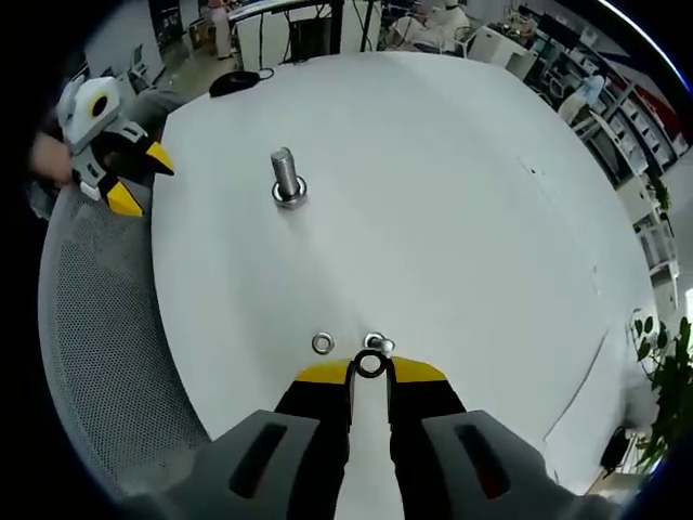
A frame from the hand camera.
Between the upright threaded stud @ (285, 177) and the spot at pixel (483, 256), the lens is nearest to the upright threaded stud @ (285, 177).
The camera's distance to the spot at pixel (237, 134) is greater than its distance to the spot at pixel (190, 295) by 8.0 cm.
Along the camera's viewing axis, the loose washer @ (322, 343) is 19.0 cm out.
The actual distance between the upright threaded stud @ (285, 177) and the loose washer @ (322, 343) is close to 15.4 cm.
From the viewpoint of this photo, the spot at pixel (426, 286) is 21.7 cm away.
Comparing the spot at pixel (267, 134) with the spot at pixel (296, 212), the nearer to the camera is the spot at pixel (296, 212).
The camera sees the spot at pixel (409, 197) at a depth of 25.1 cm.
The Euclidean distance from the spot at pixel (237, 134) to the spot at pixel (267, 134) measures 5.4 cm.
